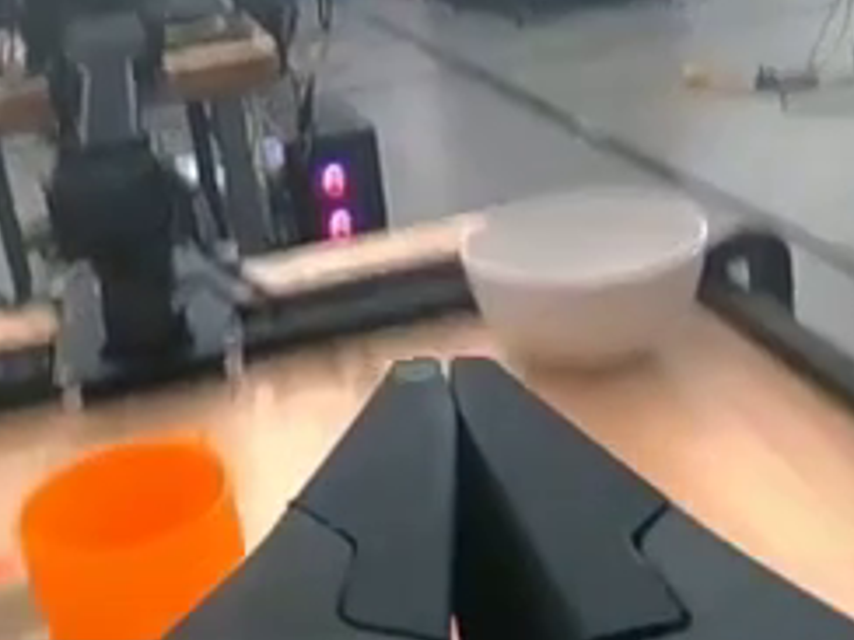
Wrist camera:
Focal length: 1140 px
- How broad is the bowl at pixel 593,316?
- I'd estimate 133 mm.
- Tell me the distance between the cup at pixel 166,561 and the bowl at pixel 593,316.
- Straight line: 323 mm.
